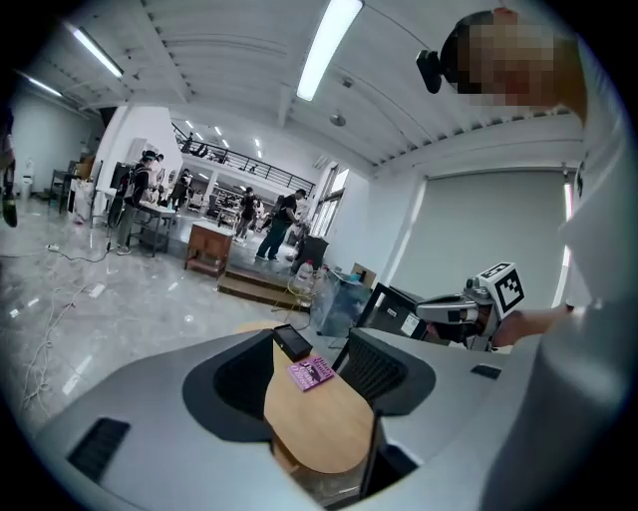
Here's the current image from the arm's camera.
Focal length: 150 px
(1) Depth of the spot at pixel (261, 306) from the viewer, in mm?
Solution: 1968
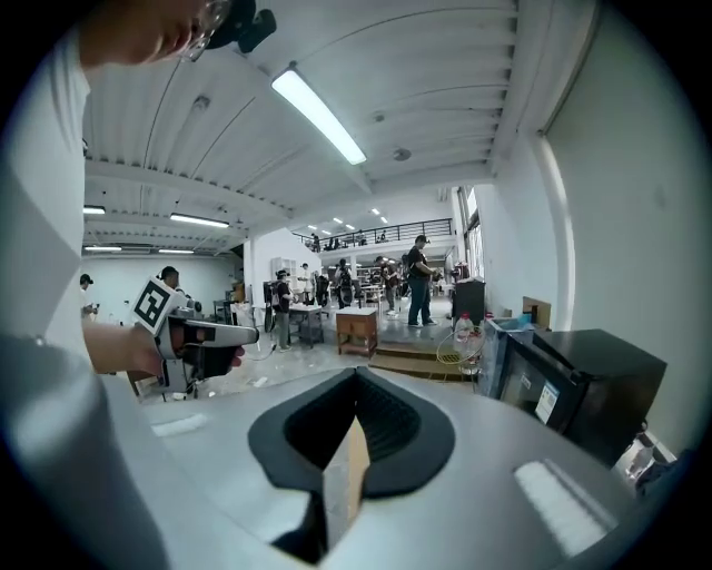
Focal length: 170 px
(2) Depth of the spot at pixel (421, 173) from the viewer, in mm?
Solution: 2227
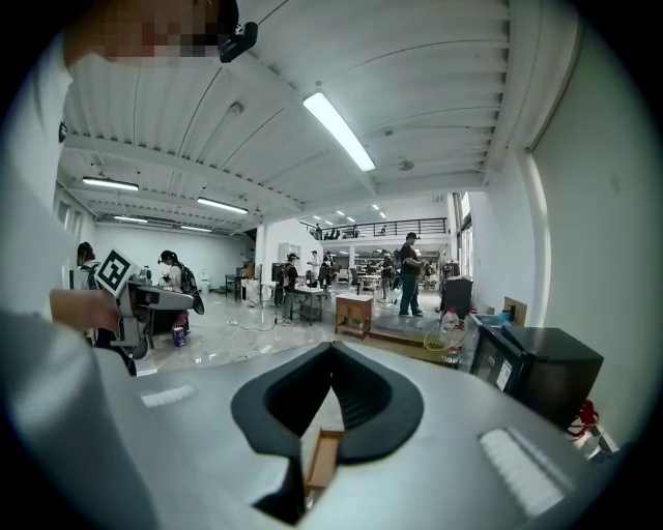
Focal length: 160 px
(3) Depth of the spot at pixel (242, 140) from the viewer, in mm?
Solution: 1521
